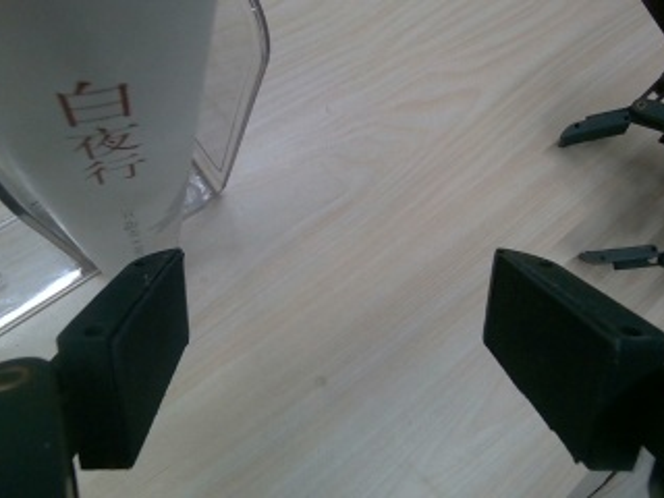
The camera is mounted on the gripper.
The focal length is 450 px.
camera to pixel (445, 285) distance pls
Measure in meters. Number only. 0.284
Depth reading at pixel (397, 333) (meters)? Number only. 0.268
Is pixel (335, 430) at less than 0.2 m from the camera? No.
How far apart, point to point, are pixel (443, 34) and pixel (397, 333) (meters)? Number only. 0.207
How much distance separates the camera from pixel (443, 34) (meters)? Number only. 0.318
